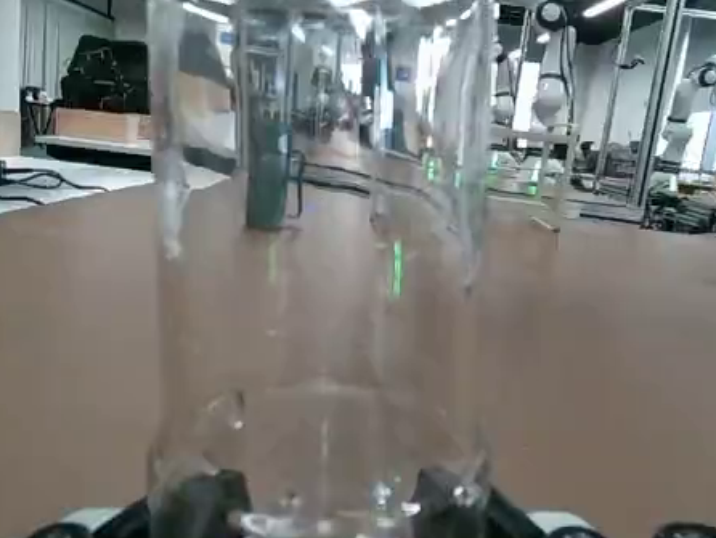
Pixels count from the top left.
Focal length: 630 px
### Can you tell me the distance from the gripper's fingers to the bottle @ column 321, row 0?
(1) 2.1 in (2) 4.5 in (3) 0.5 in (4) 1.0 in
2

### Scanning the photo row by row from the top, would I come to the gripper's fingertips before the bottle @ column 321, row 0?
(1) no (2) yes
1

